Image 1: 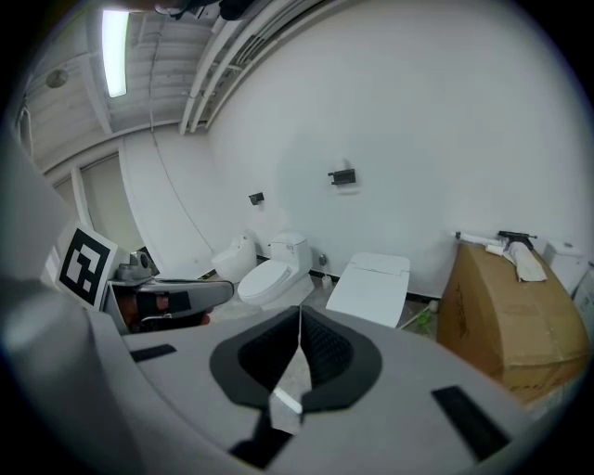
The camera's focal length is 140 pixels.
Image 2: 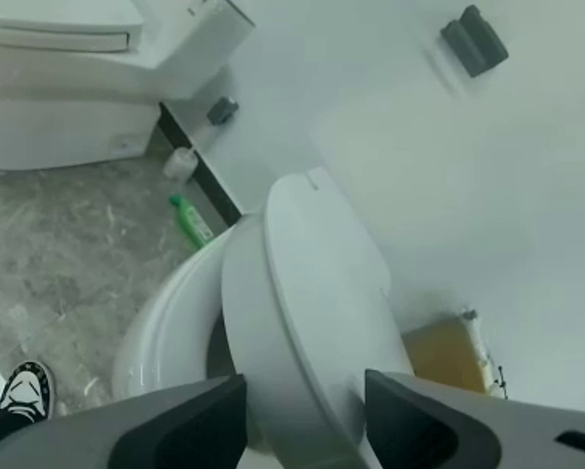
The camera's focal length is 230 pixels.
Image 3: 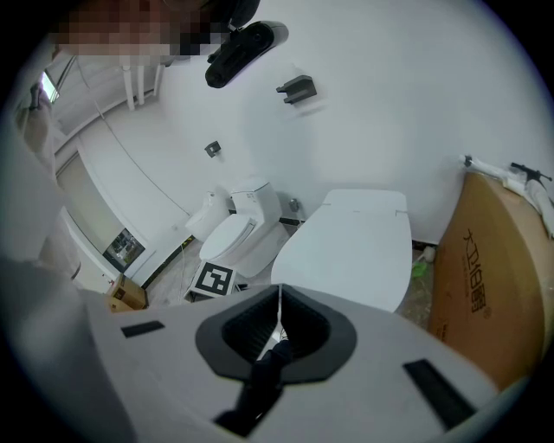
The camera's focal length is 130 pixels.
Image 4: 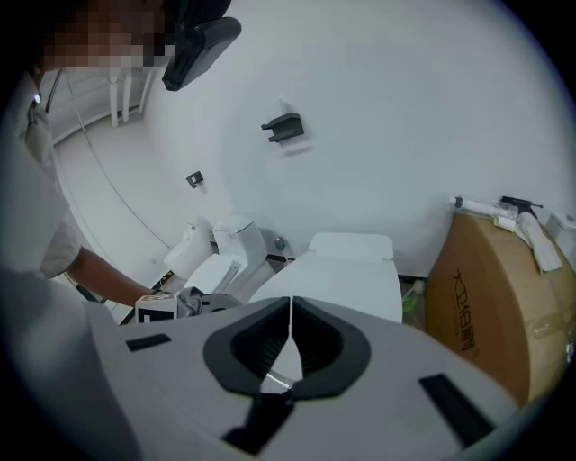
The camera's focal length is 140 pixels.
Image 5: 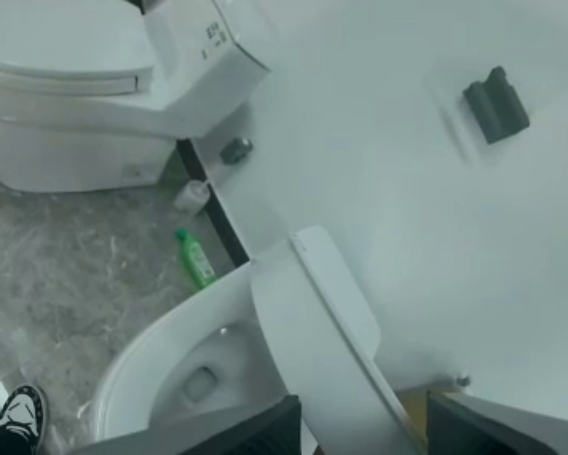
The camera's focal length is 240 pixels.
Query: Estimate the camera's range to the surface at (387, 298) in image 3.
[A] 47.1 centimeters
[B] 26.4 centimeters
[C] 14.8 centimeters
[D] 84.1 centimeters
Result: B
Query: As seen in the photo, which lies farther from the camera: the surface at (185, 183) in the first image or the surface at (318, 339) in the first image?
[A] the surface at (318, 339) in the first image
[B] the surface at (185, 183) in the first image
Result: B
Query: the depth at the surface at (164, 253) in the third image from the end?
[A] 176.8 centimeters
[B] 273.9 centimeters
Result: A
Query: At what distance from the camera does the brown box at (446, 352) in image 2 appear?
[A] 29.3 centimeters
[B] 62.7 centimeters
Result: B
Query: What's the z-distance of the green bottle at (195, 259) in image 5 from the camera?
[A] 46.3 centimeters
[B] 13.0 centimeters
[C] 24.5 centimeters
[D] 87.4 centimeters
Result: D
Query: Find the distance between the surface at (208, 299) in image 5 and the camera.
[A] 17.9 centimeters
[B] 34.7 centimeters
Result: B
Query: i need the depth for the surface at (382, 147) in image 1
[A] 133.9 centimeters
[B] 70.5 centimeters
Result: B
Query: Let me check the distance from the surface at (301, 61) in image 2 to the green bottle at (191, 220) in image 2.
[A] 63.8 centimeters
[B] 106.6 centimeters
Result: A
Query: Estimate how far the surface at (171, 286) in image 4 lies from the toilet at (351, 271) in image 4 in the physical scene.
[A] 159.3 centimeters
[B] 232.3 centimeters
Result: B
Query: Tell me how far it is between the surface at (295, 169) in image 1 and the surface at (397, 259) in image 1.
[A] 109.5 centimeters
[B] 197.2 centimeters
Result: A
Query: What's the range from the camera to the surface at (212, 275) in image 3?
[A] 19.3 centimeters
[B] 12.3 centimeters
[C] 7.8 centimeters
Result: A
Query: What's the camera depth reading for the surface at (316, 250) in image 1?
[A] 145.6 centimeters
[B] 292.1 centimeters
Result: A
